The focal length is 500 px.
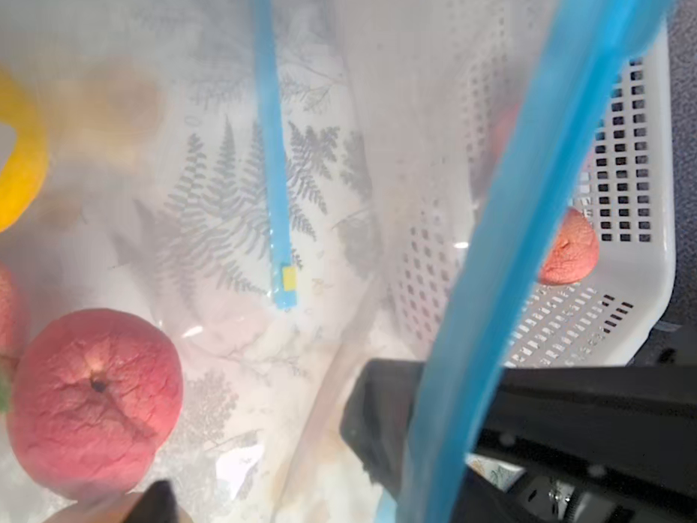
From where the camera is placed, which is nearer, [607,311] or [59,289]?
[59,289]

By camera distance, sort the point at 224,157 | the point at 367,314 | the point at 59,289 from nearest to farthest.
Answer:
the point at 59,289 → the point at 224,157 → the point at 367,314

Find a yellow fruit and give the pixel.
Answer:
(19, 170)

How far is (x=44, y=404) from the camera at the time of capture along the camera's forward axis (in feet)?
0.554

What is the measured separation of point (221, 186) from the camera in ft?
0.904

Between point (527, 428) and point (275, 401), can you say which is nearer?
point (527, 428)

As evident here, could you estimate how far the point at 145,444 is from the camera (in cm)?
18.7

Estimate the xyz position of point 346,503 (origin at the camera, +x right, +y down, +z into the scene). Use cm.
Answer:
(-0.4, 15.8, 37.3)

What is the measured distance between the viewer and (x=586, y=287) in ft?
1.486

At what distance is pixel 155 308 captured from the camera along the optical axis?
0.260 meters

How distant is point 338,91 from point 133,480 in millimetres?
235

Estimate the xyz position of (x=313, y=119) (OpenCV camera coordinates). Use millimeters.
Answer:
(-22, -84, 312)

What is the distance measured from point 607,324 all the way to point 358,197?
0.731 feet

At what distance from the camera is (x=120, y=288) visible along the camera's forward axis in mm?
246

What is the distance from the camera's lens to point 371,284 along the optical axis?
364 millimetres

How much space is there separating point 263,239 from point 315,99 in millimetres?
89

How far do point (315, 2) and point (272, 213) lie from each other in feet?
0.413

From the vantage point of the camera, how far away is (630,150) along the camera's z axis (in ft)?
1.381
